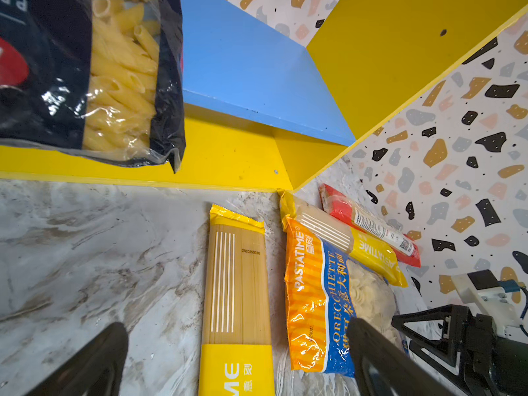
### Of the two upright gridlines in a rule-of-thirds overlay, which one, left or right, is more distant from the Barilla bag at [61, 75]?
Right

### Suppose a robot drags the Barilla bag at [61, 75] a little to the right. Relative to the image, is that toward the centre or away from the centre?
Toward the centre

